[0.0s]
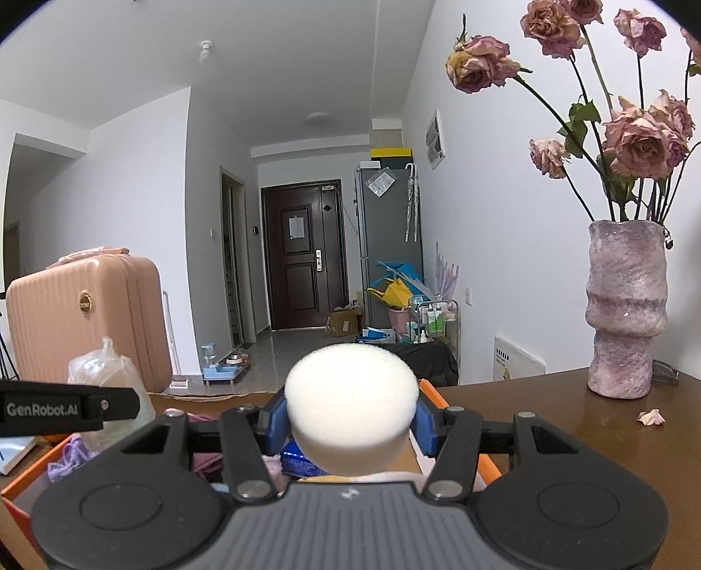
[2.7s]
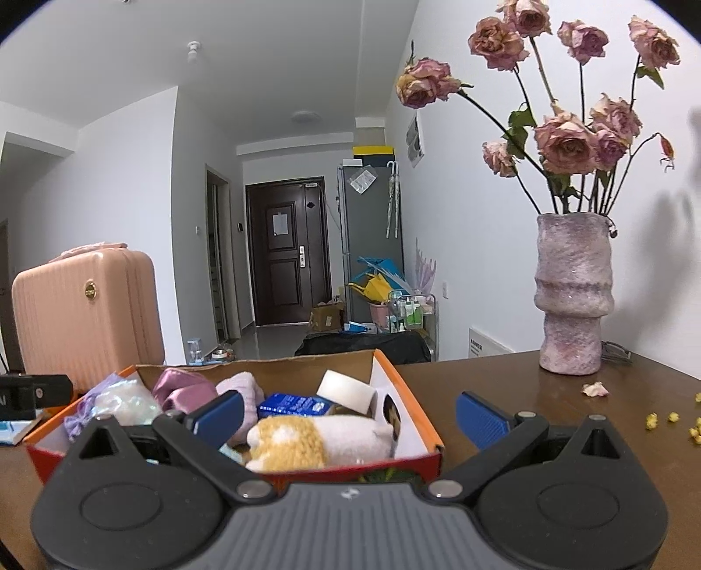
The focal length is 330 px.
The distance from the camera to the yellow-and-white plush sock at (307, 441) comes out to 9 inches.
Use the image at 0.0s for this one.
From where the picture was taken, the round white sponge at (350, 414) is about 4 inches away.
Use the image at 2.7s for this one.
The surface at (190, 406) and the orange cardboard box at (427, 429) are 8 inches apart.
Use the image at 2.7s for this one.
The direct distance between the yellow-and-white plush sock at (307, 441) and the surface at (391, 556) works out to 8 inches.
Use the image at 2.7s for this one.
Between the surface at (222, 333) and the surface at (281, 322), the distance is 51 inches.
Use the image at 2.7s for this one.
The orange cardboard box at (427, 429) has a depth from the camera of 8 inches.
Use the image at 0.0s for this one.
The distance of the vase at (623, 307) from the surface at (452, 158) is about 64 inches.
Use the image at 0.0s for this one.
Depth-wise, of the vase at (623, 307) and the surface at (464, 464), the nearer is the surface at (464, 464).
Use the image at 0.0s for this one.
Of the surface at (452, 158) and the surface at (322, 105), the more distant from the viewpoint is the surface at (322, 105).
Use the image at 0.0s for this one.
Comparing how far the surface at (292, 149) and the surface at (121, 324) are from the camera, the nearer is the surface at (121, 324).
